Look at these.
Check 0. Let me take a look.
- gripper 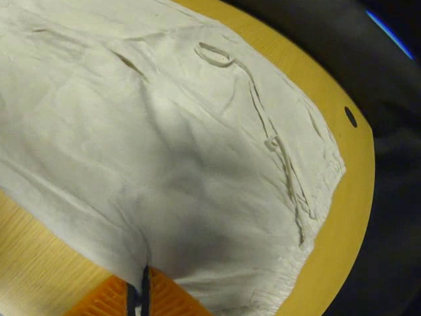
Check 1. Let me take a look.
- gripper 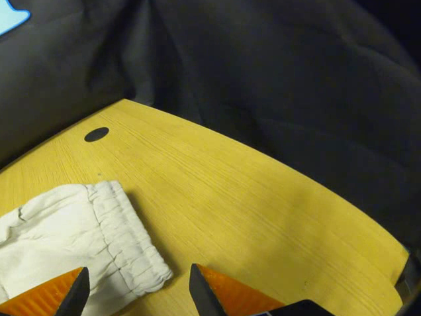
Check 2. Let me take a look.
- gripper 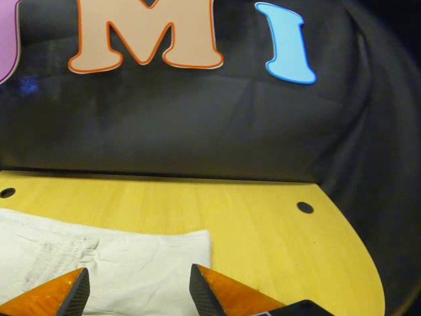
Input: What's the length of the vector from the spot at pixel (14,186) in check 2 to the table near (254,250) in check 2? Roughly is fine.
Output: About 77 cm, straight-line.
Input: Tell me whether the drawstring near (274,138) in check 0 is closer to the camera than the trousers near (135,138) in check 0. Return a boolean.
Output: False
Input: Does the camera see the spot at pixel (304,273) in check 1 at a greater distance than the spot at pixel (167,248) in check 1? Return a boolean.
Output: False
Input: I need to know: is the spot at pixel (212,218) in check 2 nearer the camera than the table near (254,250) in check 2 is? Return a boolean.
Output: False
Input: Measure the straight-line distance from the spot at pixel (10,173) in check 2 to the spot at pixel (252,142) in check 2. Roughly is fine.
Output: Best guess: 87 cm.
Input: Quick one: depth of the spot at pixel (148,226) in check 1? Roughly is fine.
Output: 20 cm, roughly.
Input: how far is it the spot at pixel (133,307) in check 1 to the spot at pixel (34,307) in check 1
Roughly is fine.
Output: Around 10 cm.
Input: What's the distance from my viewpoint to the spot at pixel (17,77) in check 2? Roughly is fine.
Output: The spot at pixel (17,77) in check 2 sits about 35 cm away.
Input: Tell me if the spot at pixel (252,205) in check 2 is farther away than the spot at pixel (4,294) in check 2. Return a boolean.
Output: True
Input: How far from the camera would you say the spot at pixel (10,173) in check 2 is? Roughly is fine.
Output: 53 cm, roughly.
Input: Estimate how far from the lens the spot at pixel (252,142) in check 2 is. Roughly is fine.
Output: The camera is 63 cm from the spot at pixel (252,142) in check 2.
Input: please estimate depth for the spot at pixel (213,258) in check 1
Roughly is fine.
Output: The camera is 17 cm from the spot at pixel (213,258) in check 1.
